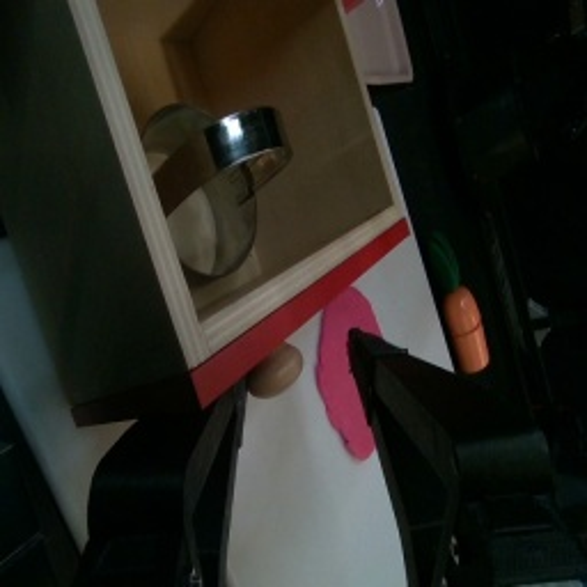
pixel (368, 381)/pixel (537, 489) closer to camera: Pixel (537, 489)
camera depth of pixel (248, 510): 173 mm
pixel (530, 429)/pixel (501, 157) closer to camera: Pixel (530, 429)
